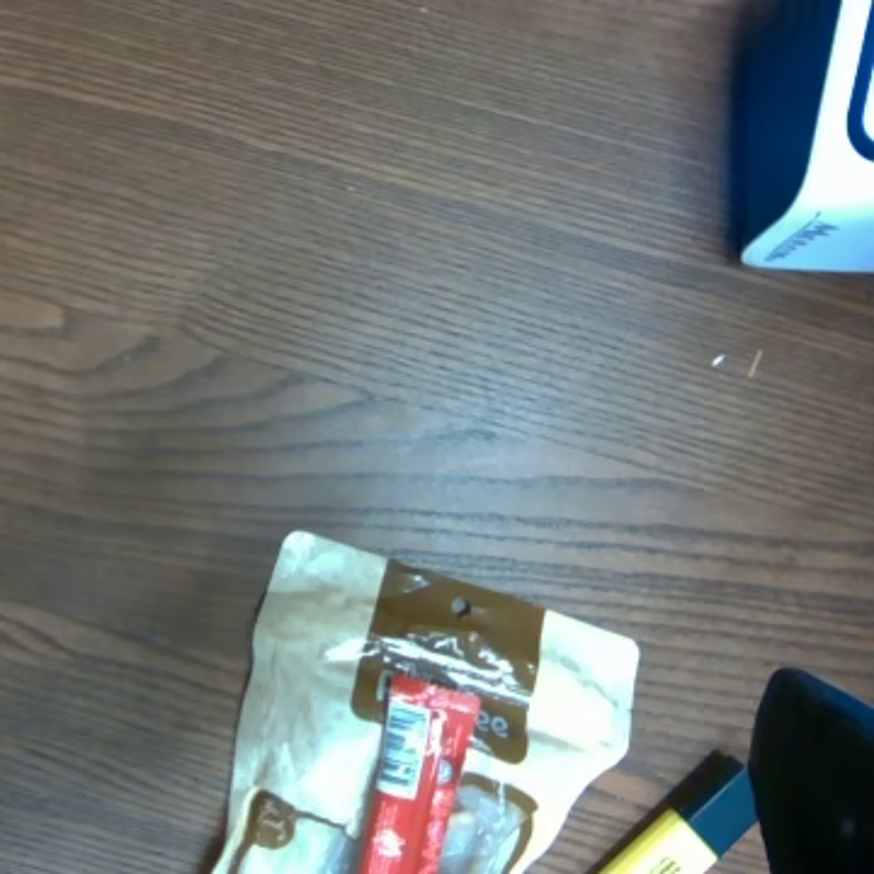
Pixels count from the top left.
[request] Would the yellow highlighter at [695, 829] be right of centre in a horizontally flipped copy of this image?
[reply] no
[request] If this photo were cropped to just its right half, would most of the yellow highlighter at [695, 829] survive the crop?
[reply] yes
